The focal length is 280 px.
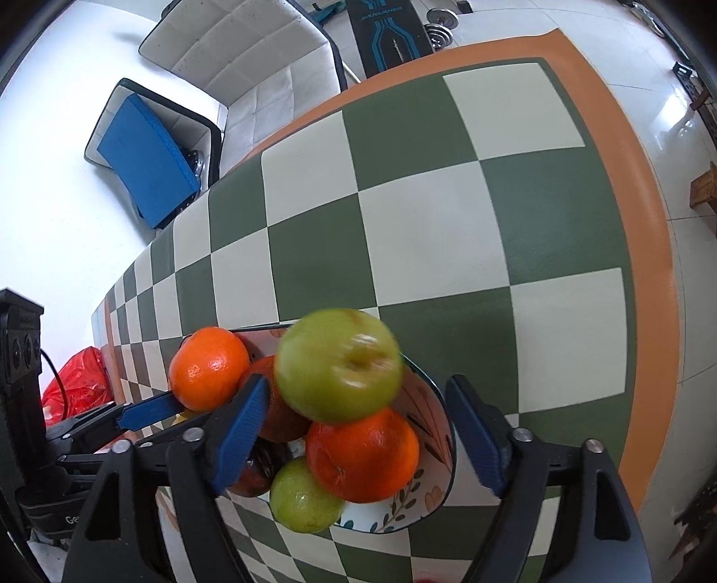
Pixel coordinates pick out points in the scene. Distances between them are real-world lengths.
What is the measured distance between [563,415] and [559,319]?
0.187ft

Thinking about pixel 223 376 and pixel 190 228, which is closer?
pixel 223 376

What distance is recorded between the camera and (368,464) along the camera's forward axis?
114mm

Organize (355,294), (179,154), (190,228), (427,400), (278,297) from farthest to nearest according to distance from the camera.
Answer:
(179,154), (190,228), (278,297), (355,294), (427,400)

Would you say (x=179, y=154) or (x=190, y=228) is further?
(x=179, y=154)

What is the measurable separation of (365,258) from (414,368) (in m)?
0.074

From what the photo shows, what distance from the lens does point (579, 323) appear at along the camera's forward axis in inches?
4.47

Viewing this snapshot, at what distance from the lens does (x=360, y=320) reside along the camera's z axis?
0.357 ft

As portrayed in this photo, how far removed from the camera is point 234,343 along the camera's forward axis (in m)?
0.161

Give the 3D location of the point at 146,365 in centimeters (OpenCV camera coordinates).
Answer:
(-32.9, 9.5, 33.4)

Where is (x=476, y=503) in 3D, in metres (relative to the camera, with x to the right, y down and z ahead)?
(0.083, 0.137, 0.140)

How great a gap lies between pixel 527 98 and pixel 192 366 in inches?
10.49

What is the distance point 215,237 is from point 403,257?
0.178m

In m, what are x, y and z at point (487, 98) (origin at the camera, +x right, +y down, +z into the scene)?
(0.083, -0.129, 0.123)

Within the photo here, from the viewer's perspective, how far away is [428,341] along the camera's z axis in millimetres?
153

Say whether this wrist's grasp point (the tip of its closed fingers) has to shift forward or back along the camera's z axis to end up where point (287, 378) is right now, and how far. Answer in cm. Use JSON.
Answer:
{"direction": "back", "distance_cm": 2.7}

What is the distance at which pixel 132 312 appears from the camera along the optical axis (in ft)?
1.147

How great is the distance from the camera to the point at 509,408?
0.133 metres

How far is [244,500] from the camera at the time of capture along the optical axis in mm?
249

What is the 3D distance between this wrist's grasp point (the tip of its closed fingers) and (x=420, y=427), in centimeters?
5.0

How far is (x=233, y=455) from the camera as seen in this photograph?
0.071m

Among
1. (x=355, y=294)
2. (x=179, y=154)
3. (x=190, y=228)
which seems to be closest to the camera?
(x=355, y=294)

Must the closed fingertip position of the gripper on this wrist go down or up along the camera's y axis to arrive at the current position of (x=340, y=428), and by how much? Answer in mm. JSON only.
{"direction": "down", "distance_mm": 23}

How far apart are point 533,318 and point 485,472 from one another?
0.091 metres

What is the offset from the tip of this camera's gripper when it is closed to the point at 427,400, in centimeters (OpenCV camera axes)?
(3.5, 1.2, 0.2)

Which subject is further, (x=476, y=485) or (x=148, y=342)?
(x=148, y=342)

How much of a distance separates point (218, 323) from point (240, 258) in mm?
67
